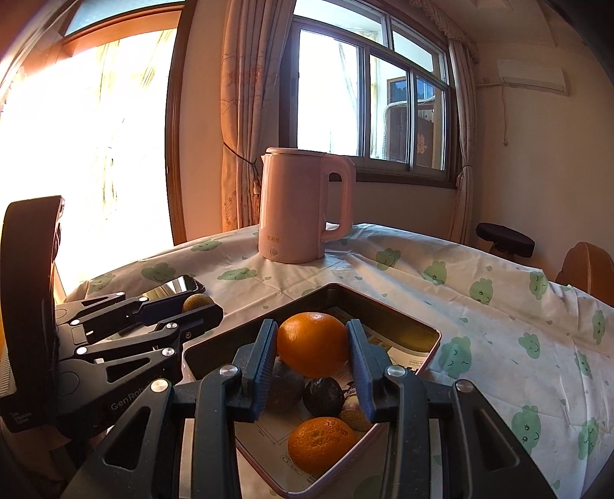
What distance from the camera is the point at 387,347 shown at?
0.242 m

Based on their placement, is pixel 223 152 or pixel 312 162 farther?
pixel 223 152

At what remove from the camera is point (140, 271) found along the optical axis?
13.46 inches

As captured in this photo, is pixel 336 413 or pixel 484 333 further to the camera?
pixel 484 333

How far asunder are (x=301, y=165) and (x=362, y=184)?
3.647ft

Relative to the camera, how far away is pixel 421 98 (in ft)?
4.940

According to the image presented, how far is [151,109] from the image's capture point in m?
0.712

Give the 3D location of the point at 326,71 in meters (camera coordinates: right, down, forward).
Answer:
(0.102, -1.171, 1.078)

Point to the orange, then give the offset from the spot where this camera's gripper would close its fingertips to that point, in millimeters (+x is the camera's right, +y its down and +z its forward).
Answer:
(313,344), offset (1, -1, -27)

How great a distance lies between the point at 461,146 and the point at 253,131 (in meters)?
1.948

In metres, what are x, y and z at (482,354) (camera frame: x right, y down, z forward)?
(0.210, 0.109, 0.214)

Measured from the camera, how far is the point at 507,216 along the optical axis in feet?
5.631

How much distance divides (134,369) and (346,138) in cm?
154.8

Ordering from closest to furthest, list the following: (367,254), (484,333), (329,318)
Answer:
(329,318)
(484,333)
(367,254)

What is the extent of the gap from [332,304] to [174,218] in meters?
0.964

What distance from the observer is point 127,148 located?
728 millimetres

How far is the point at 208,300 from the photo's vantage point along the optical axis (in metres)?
0.165

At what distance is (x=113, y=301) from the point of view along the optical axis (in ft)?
0.449
